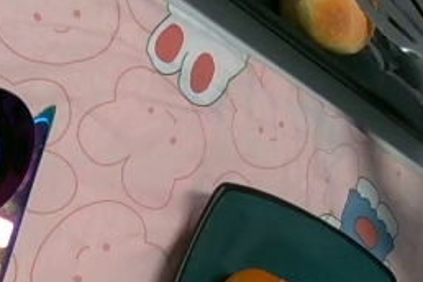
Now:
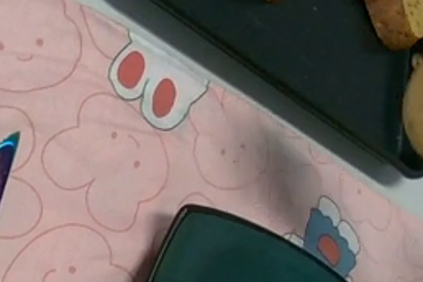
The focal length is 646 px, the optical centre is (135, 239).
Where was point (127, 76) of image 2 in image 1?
[165, 50]
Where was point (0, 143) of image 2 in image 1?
[36, 117]
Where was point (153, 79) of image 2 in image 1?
[191, 53]
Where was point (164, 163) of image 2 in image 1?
[201, 140]
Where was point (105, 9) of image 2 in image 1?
out of view
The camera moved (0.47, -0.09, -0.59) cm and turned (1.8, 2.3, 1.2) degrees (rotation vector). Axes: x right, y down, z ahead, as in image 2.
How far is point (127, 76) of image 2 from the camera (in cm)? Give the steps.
Same point in image 1: (165, 50)
Lens distortion: small
With the camera's turn undone = (165, 50) rotated by (-1.8, -2.3, -1.2) degrees = (135, 72)
Disparity in x = 135 - 127 = 8 px, too small to triangulate
Estimated depth ≈ 35.0 cm
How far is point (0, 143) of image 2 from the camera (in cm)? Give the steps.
Same point in image 1: (36, 117)
Lens distortion: small
With the camera's turn undone = (36, 117) rotated by (-1.8, -2.3, -1.2) degrees = (8, 139)
Disparity in x = 8 - 0 = 8 px, too small to triangulate
Estimated depth ≈ 30.0 cm
